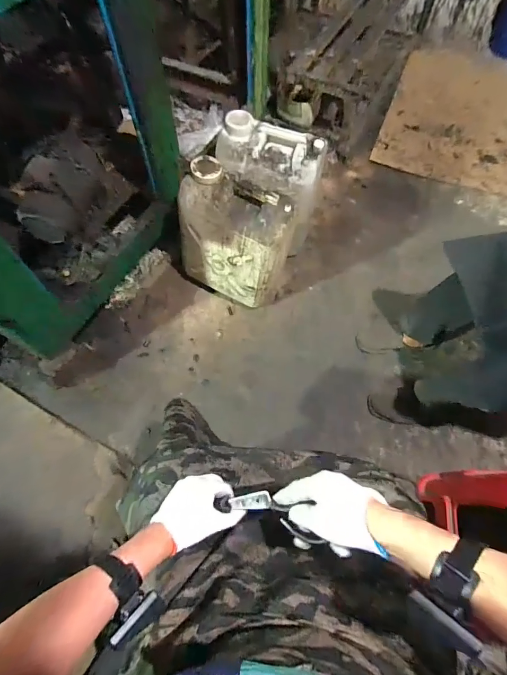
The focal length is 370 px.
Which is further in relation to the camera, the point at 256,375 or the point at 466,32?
the point at 466,32

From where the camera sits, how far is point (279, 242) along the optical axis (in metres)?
1.02

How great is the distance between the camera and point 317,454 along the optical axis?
740mm

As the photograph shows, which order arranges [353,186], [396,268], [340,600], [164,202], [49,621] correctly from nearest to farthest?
[49,621], [340,600], [164,202], [396,268], [353,186]

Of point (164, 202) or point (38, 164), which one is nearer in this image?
point (38, 164)

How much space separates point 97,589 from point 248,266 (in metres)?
0.87

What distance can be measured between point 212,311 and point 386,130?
1.28 m

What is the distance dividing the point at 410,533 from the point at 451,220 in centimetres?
155.0

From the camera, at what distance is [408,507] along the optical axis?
62.7cm

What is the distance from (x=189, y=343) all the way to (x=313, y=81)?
1187mm

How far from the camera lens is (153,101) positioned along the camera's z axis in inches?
39.46

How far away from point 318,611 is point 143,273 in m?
1.17

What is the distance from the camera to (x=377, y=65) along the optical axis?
1.88m

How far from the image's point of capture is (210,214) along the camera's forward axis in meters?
1.03

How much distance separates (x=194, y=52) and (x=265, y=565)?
7.103 feet

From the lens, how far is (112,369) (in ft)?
4.01

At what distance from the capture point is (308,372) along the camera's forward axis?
4.071 ft

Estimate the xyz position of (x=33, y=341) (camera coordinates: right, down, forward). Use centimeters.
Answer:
(-61.5, 1.1, 103.1)

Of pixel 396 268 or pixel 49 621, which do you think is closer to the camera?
pixel 49 621

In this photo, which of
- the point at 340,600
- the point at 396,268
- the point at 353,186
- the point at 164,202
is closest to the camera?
the point at 340,600

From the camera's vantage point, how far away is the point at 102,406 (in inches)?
47.53

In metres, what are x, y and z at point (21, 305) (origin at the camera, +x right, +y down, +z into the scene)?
(-0.606, -0.084, 0.964)

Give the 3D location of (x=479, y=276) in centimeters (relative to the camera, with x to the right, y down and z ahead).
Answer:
(54.7, -14.7, 89.4)
